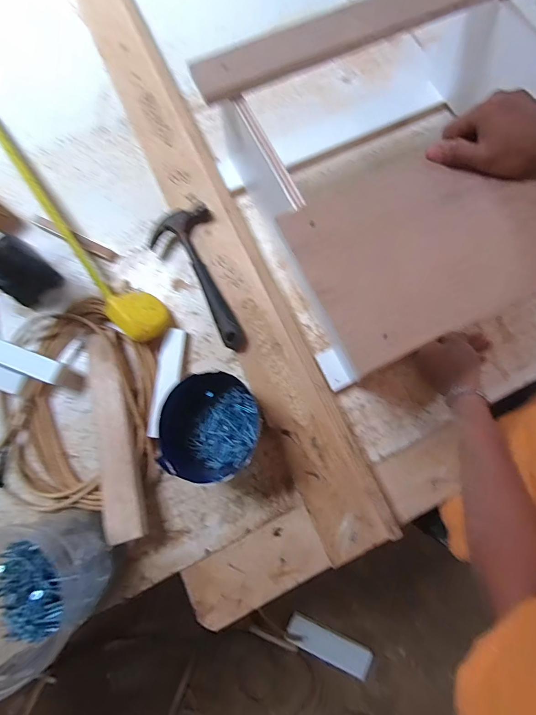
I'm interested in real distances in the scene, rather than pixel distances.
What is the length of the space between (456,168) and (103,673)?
159.4cm

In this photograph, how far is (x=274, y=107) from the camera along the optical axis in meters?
0.64

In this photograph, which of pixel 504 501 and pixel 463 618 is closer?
pixel 504 501

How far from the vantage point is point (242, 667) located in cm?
117.6

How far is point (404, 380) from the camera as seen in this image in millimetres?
541

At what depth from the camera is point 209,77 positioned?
1.380ft

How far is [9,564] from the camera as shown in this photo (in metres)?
0.47

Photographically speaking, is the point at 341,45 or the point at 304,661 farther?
the point at 304,661

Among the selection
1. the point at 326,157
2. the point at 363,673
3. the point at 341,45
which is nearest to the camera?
the point at 341,45

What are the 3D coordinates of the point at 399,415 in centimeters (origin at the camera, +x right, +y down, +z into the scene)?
(20.4, 8.6, 53.8)

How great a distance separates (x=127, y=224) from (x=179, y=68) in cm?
36.9

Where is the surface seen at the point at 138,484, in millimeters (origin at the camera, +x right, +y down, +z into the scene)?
(-172, 166, 489)

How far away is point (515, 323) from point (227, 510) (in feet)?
1.76

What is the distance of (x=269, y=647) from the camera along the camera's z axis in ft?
3.92

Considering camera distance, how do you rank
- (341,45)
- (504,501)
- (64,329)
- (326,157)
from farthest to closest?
(326,157), (64,329), (341,45), (504,501)

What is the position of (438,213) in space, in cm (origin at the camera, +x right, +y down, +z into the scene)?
(19.8, -16.9, 38.5)

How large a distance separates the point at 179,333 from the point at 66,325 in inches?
6.88

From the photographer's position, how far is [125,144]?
631 mm

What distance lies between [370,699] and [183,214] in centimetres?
150.0

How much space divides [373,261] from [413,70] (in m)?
0.56

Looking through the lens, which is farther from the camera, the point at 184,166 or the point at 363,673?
the point at 363,673

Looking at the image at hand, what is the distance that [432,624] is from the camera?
1.20 meters

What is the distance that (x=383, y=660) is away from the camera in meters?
1.18
